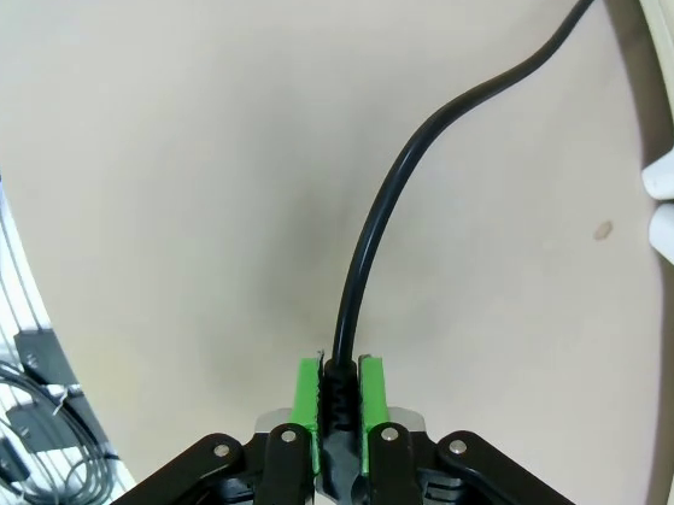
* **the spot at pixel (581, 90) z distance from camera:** 22.3 cm
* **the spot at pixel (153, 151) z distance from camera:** 22.1 cm
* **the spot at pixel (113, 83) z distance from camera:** 21.2 cm
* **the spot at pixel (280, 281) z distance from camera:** 23.9 cm
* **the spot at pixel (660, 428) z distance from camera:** 27.9 cm
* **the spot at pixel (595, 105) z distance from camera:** 22.5 cm
